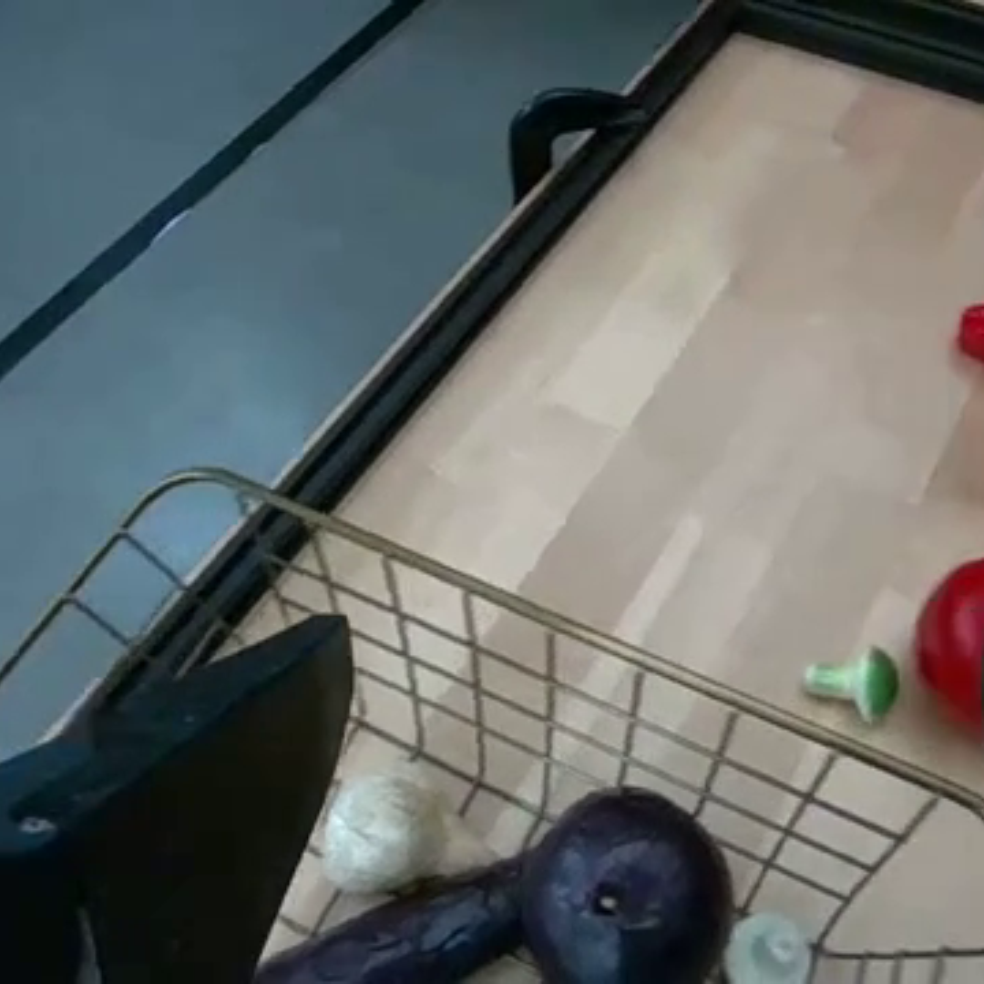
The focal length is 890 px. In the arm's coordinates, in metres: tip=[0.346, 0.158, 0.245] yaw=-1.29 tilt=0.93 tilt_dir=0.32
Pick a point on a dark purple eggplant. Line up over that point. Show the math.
Dark purple eggplant: pixel (627, 886)
Where the gripper would land: (660, 905)
Error right in the image ~ -0.010 m
Error up in the image ~ 0.005 m
Image right, in the arm's axes = (cos(yaw), sin(yaw)) = (cos(-1.29), sin(-1.29)) = (0.277, -0.961)
Image up, in the arm's axes = (-sin(yaw), cos(yaw)) = (0.961, 0.277)
Move = error right * image right + error up * image up = -0.010 * (0.277, -0.961) + 0.005 * (0.961, 0.277) = (0.002, 0.011) m
Goal = tip + move = (0.346, 0.158) + (0.002, 0.011) = (0.348, 0.169) m
Length of the move = sqrt(0.002**2 + 0.011**2) = 0.011 m
Lined up to begin with (within 0.02 m)? 0.011 < 0.02, so yes
